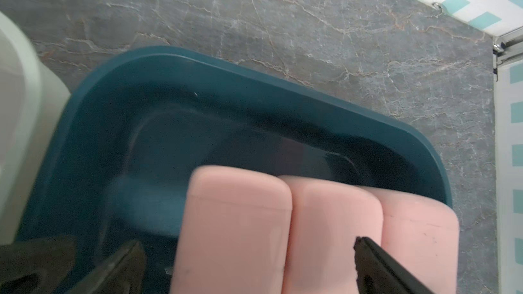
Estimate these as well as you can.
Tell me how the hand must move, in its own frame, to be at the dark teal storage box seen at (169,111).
6.4 cm to the left, 2.6 cm up, 10.1 cm forward
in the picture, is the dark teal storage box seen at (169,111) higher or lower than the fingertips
higher
